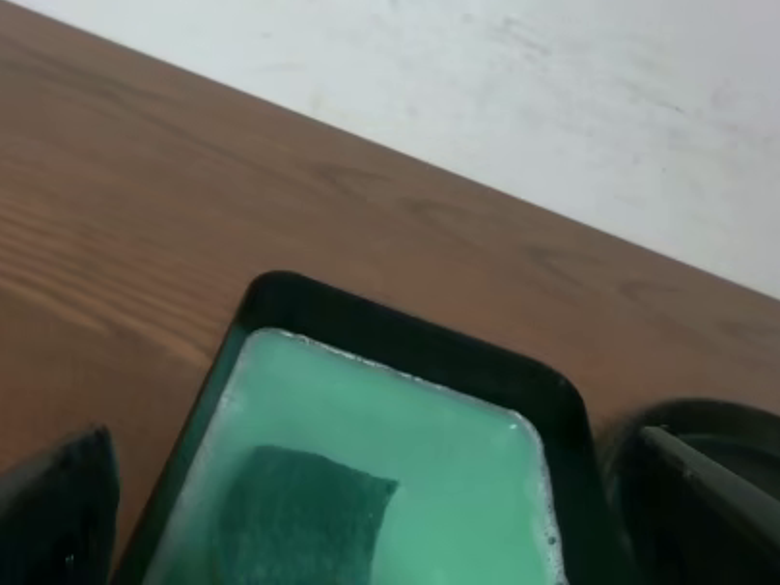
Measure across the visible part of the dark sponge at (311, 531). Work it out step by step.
Actual size ~ 6.0 cm
Endpoints: (222, 505), (374, 549)
Apparent size = sqrt((374 - 222)**2 + (549 - 505)**2) = 158 px
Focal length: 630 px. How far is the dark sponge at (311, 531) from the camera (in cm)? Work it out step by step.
Depth = focal length * actual size / apparent size = 630 * 6.0 / 158 = 23.9 cm
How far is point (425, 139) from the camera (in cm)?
60.9
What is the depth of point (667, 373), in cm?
46.3
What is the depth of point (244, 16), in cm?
57.1
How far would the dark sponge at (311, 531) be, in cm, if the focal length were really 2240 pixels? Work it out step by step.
Depth = focal length * actual size / apparent size = 2240 * 6.0 / 158 = 85.1 cm
